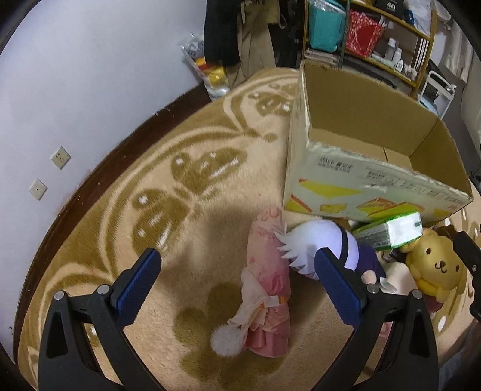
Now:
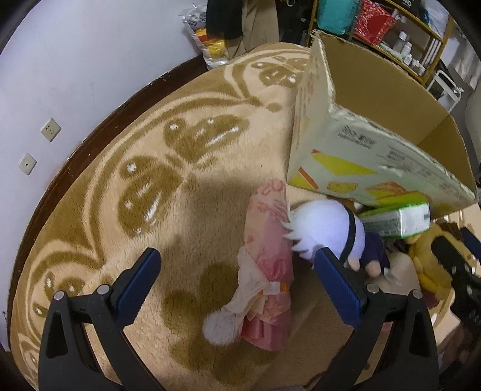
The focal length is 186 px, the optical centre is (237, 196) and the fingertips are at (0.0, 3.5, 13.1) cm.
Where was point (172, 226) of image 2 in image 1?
[182, 251]
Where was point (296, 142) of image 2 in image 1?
[288, 171]
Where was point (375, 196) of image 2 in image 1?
[367, 212]
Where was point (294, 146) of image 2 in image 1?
[287, 174]
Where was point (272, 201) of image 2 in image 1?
[270, 226]
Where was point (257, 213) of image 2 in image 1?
[257, 237]
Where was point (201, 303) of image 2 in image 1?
[209, 318]
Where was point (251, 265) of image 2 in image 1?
[253, 282]
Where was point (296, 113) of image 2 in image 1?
[289, 142]
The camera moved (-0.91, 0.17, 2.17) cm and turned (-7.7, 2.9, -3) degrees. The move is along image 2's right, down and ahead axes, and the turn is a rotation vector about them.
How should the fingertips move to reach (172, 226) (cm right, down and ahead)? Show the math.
In image 1: (182, 251)
Lens distortion: small
With the camera's turn undone = (182, 251) rotated by (7.7, -2.9, 3) degrees = (171, 222)
Parallax in y = 222 − 226 = -4 px, too small to triangulate
Estimated depth ≈ 16.2 cm
Right of the camera ≈ -6.0 cm
Down from the camera ≈ 2.8 cm
From the fingertips = (right, down, depth) − fingertips = (-6.0, 2.8, 16.2) − (0.0, 3.5, 13.1) = (-6.0, -0.7, 3.1) cm
Between the fingers? no
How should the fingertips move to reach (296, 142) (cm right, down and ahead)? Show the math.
In image 1: (288, 171)
Lens distortion: too large to triangulate
Estimated depth ≈ 16.0 cm
Right of the camera ≈ 5.4 cm
Down from the camera ≈ -4.9 cm
From the fingertips = (right, down, depth) − fingertips = (5.4, -4.9, 16.0) − (0.0, 3.5, 13.1) = (5.4, -8.4, 2.9) cm
Between the fingers? no
